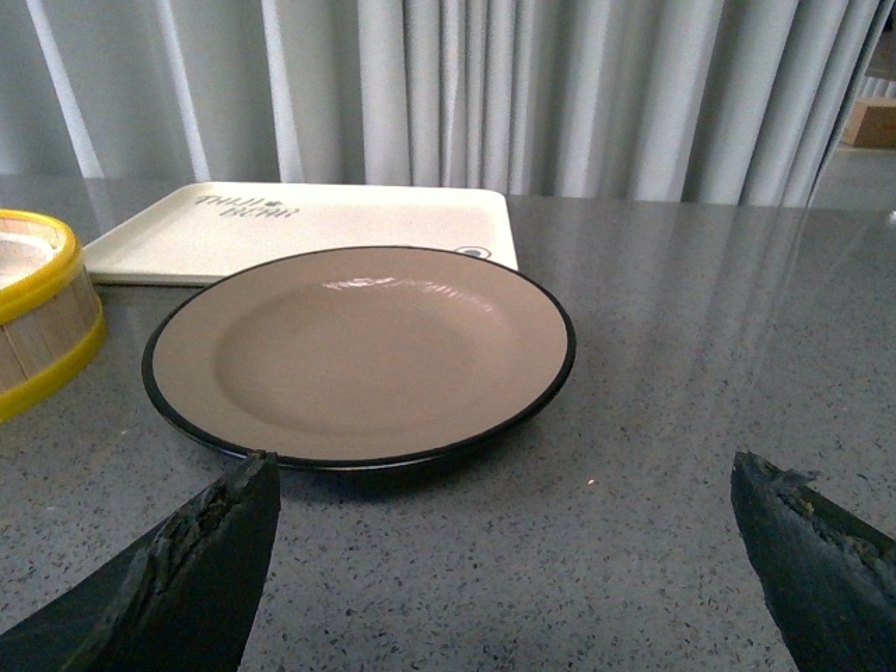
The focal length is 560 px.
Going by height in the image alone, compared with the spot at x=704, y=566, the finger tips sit higher.
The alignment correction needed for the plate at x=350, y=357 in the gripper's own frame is 6.9 centimeters to the left and 11.1 centimeters down.
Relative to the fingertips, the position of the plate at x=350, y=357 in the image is higher.
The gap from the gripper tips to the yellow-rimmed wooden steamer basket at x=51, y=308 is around 33.3 centimeters.
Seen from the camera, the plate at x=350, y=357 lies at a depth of 34.5 centimeters.
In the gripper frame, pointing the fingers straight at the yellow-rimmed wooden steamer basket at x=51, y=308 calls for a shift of 24.3 centimeters to the left and 7.6 centimeters down.
